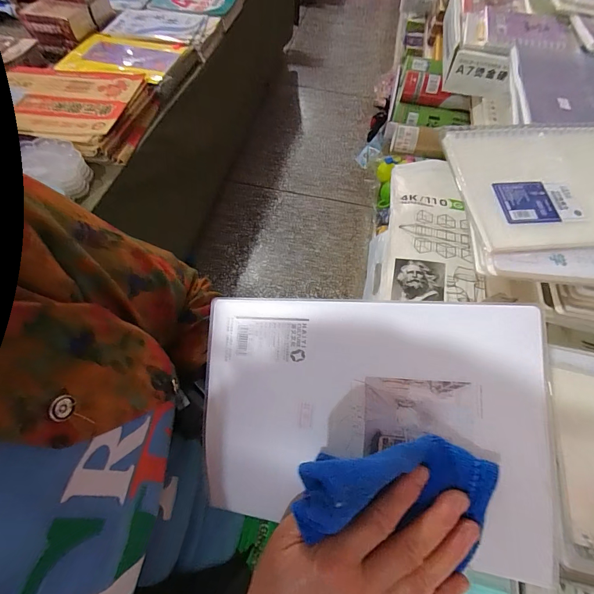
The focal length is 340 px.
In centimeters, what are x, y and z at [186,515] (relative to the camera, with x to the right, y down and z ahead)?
(-10.4, 20.7, 32.1)

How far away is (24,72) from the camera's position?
856mm

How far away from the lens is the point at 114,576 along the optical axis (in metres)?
0.226

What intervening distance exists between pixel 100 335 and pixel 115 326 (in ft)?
0.046

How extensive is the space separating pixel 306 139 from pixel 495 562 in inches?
65.15

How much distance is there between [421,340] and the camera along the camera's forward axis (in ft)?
0.854

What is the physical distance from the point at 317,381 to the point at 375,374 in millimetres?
46

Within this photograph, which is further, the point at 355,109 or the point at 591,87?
the point at 355,109

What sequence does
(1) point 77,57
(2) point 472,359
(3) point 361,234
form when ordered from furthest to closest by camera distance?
1. (3) point 361,234
2. (1) point 77,57
3. (2) point 472,359

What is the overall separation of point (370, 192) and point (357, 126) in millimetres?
469

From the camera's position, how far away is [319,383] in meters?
0.273

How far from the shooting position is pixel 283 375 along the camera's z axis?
0.919 ft

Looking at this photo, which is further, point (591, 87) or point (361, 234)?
point (361, 234)

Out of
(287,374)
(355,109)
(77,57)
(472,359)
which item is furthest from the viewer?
(355,109)

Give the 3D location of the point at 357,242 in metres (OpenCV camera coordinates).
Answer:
(0.240, -0.217, 1.356)

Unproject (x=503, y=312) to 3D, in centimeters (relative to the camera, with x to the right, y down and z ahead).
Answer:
(15.2, 1.2, 25.0)

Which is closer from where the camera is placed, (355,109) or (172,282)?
(172,282)

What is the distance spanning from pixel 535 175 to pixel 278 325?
277 millimetres

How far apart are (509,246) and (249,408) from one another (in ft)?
0.854

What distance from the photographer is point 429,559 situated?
217 mm

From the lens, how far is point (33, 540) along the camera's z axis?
0.195 meters

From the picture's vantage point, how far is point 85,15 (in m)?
0.968

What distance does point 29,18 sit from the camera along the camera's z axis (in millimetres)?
908
